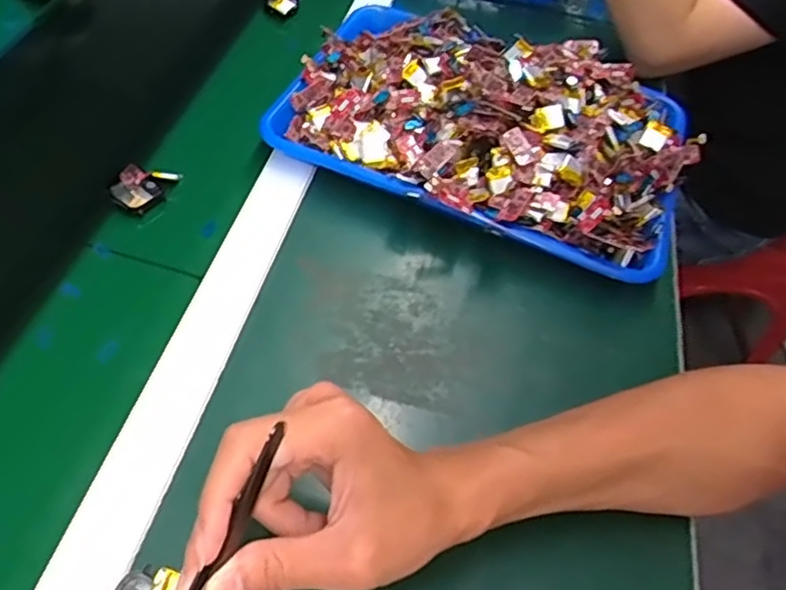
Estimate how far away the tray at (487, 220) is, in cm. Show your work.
Opposite edges: (270, 106), (671, 259)
Physical size ≈ 36.6 cm
Size in the image = √((671 − 270)² + (259 − 106)²) = 429 px
Focal length ≈ 670 px
Depth = focal length × physical size ÷ size in the image = 670 × 36.6 ÷ 429 = 57.2 cm
